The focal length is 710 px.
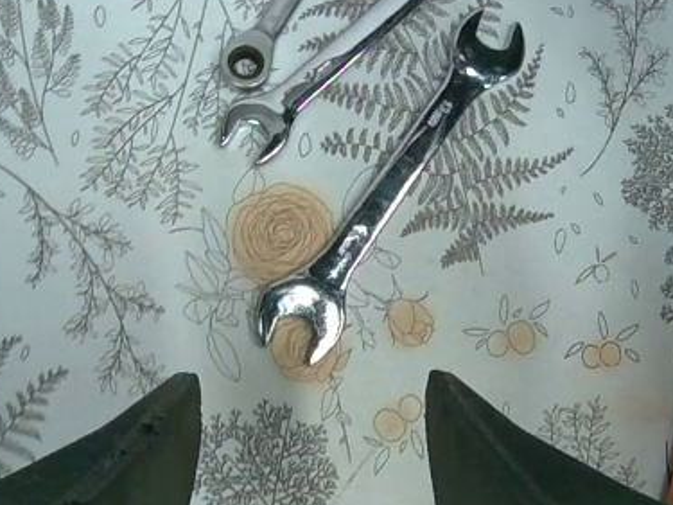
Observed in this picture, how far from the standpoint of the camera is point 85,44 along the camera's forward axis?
262 mm

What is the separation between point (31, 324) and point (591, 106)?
9.03 inches

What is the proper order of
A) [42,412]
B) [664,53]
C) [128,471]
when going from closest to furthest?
1. [128,471]
2. [42,412]
3. [664,53]

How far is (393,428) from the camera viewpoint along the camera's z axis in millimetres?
258

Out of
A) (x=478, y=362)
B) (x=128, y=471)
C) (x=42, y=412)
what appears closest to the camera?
(x=128, y=471)

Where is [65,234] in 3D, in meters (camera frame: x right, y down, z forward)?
(-0.098, -0.006, 0.252)

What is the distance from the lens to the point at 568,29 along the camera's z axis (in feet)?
0.953

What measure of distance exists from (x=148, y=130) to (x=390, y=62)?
0.315 feet

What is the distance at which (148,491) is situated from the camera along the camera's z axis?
0.100 meters

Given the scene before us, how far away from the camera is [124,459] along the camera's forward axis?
0.093 metres

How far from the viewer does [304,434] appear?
0.253 m

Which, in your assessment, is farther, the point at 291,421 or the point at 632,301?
the point at 632,301

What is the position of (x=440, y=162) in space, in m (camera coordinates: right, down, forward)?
(0.040, -0.034, 0.275)

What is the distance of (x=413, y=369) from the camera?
26.2 cm

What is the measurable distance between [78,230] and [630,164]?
0.215 metres

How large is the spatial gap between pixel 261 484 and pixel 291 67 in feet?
0.510

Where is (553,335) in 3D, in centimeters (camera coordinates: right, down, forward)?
(8.3, 3.2, 27.2)

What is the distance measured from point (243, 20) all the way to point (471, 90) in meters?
0.091

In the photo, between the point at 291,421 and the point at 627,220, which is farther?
the point at 627,220

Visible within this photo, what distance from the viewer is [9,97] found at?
0.839ft

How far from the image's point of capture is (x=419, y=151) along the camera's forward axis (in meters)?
0.270

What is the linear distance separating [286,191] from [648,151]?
14.7 centimetres

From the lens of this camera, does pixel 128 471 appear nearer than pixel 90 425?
Yes
